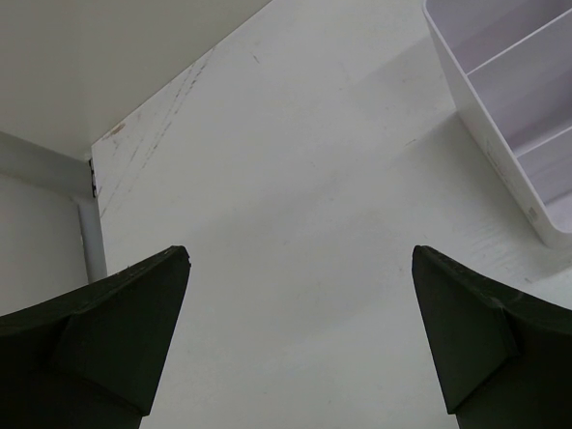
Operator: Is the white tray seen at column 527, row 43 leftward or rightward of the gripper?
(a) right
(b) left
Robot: a
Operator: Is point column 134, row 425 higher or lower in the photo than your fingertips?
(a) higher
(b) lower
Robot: b
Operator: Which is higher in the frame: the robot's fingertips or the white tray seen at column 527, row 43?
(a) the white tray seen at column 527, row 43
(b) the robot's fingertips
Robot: a
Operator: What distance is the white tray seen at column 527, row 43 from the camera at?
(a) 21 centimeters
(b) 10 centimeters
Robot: a
